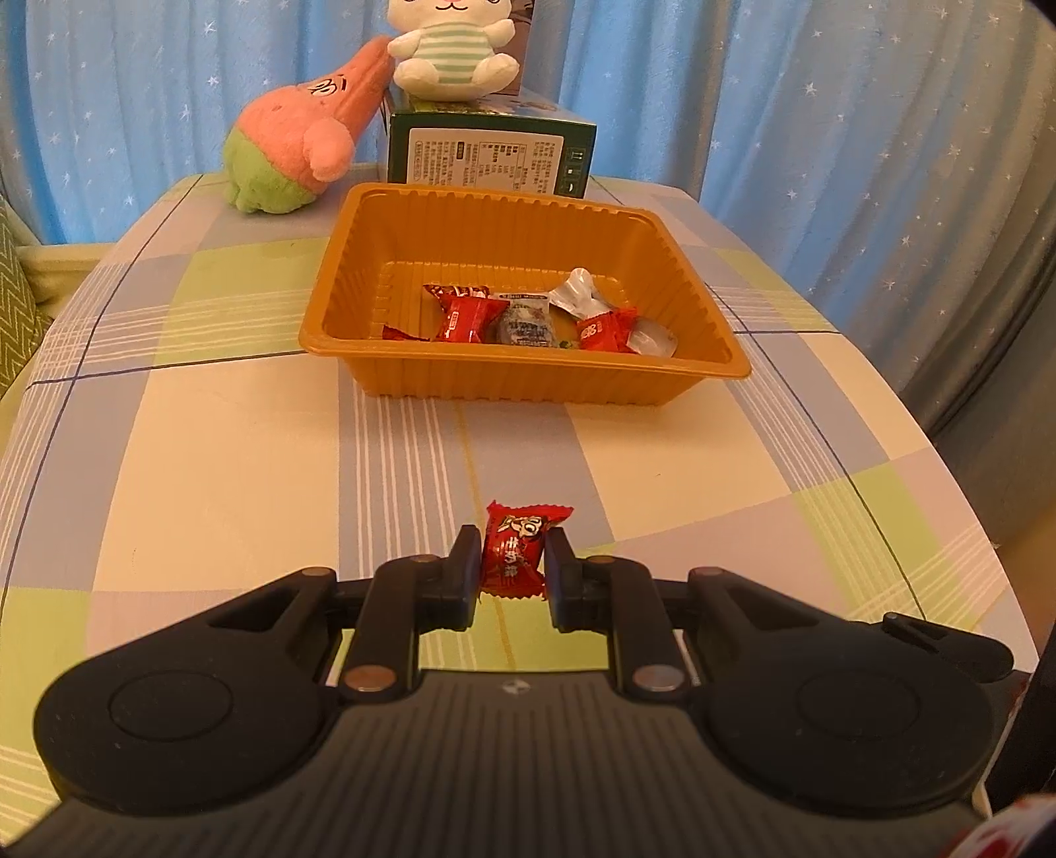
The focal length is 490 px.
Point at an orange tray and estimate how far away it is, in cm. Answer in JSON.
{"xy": [397, 239], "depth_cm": 39.2}
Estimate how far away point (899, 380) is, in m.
0.935
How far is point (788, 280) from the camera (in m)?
0.889
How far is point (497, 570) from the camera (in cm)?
14.3
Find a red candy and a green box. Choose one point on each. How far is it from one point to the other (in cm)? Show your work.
Red candy: pixel (515, 534), depth ≈ 14.9 cm
Green box: pixel (496, 141), depth ≈ 41.4 cm
Gap across the image ≈ 29.7 cm
Depth gap = 41.4 - 14.9 = 26.5 cm
Total distance = sqrt(gap across the image^2 + depth gap^2) = sqrt(29.7^2 + 26.5^2) = 39.8 cm
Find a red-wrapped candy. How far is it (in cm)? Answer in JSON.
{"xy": [606, 332], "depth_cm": 32.5}
